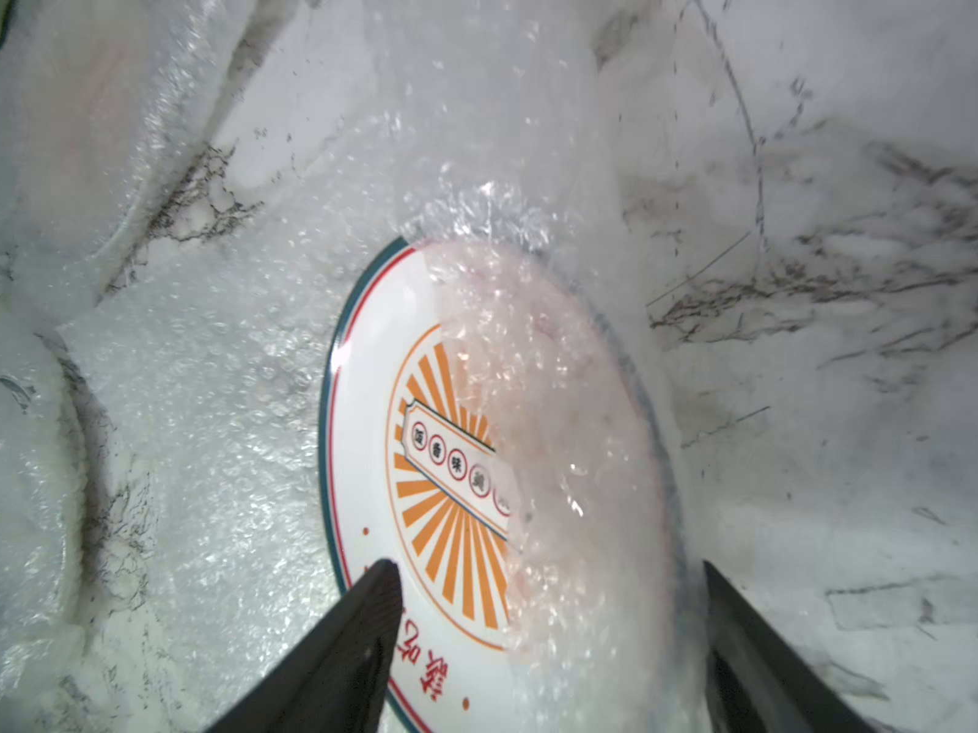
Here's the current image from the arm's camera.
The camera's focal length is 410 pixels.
how should the end effector move to reach the bubble wrap located at (231, 309), relative to itself
Roughly 181mm left, 5mm up and 156mm forward.
